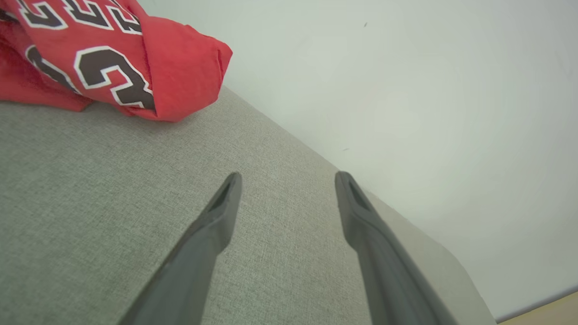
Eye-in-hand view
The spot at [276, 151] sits 36cm from the camera.
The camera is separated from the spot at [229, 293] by 17cm.
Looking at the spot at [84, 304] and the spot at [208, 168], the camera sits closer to the spot at [84, 304].
